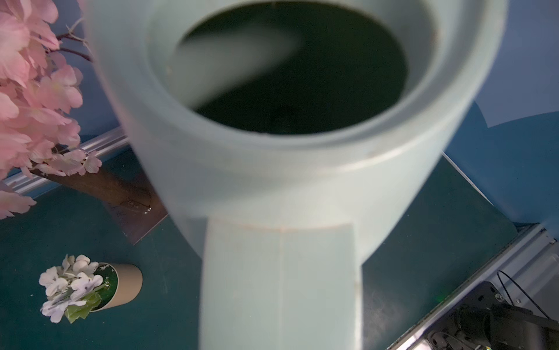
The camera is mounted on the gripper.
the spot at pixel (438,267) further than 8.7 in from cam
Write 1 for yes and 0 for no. 1
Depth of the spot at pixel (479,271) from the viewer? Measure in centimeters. 45.2 cm
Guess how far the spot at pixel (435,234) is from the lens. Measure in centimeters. 47.8 cm
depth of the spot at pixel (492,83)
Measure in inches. 18.0 in
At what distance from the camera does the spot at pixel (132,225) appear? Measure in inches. 18.3 in
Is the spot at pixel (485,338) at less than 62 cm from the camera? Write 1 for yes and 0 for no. 1
